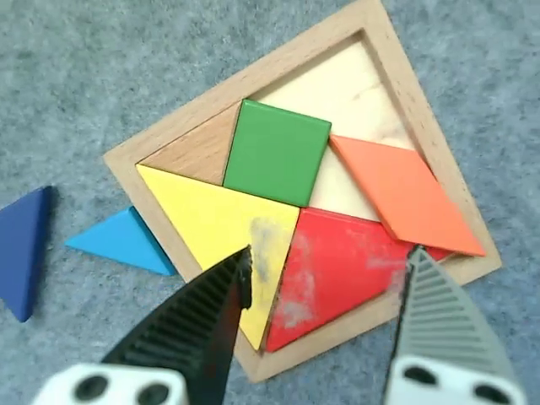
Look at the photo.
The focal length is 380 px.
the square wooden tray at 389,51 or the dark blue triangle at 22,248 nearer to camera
square wooden tray
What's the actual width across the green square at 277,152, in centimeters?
3.5
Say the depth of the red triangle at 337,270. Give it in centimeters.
15.8
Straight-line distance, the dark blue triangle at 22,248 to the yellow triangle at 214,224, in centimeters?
8.4
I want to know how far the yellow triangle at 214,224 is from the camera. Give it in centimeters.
15.7
